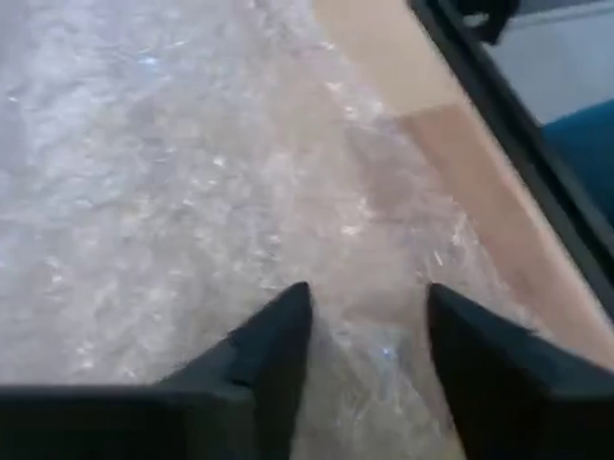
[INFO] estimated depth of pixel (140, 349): 3.9 inches
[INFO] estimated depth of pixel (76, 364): 3.9 inches
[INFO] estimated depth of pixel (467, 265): 4.4 inches
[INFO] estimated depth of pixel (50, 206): 4.5 inches
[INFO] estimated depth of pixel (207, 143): 4.9 inches
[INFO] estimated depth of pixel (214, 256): 4.3 inches
